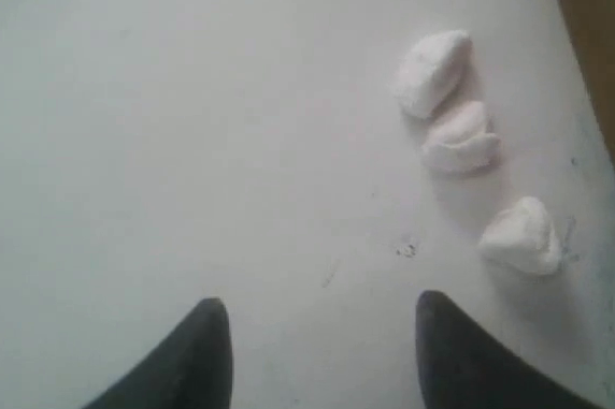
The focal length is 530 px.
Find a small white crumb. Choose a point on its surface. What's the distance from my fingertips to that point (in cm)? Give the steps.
Where the fingertips would meet: pixel (319, 344), depth ≈ 12.0 cm
Small white crumb: pixel (429, 73), depth ≈ 15.4 cm
Ahead = object depth − fingertip depth = 15.4 − 12.0 = 3.4 cm
Right of the fingertips ≈ 3.2 cm
Down from the fingertips ≈ -6.9 cm
Total distance = √(ahead² + right² + down²) = √(3.4² + 3.2² + (-6.9)²) = 8.3 cm
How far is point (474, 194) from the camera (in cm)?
16.3
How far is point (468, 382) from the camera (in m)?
0.085
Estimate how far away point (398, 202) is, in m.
0.162
